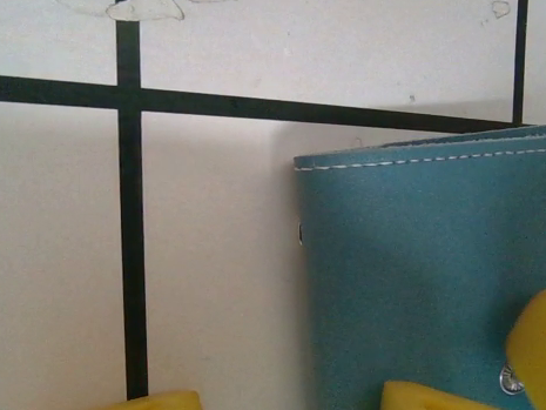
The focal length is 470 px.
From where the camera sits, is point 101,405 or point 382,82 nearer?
point 101,405

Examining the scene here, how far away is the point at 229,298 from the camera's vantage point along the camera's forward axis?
91 mm

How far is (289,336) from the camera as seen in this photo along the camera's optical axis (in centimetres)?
9.7

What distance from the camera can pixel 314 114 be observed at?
0.098 m

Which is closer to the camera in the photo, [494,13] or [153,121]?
[153,121]

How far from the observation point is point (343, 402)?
0.296 ft

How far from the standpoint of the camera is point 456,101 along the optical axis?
0.114 meters

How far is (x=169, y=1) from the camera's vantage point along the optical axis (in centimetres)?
8.4

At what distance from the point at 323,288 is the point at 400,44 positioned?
0.192 feet

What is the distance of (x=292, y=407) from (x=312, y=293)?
28 millimetres

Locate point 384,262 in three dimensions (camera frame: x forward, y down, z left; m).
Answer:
(0.089, 0.011, -0.022)

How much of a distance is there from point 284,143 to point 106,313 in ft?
0.153

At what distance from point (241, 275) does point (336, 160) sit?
0.096ft

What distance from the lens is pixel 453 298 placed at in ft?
0.309

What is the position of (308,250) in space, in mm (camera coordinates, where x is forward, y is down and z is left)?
(90, 9, -7)

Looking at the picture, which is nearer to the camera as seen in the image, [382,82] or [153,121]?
[153,121]

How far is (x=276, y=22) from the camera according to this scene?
0.305ft

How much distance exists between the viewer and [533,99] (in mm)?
126

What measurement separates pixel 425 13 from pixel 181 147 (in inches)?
2.59

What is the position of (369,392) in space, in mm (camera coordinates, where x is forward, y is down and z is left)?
(91, 38, -19)

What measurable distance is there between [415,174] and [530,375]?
0.044 m
